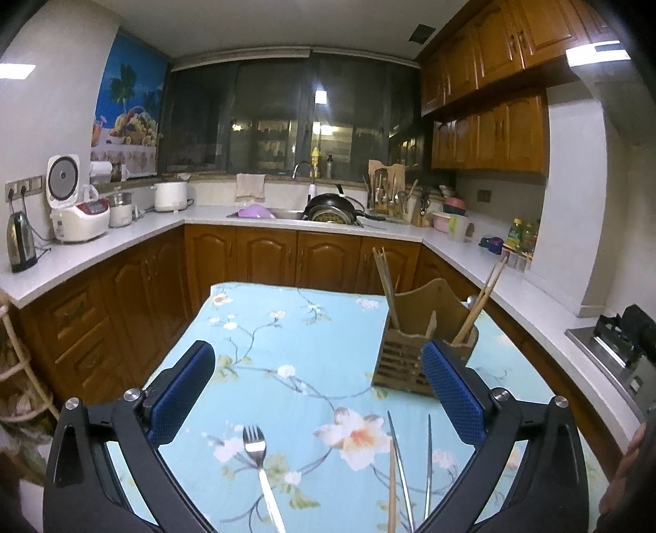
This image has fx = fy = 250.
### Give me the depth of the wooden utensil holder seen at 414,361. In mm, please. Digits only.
348

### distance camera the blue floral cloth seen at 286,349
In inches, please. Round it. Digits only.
18

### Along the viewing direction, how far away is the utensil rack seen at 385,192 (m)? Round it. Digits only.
1.63

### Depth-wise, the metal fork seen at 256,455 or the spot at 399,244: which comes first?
metal fork seen at 256,455

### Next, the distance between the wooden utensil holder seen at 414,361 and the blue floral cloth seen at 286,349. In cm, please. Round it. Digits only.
24

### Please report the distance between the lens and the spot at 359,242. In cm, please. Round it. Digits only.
139

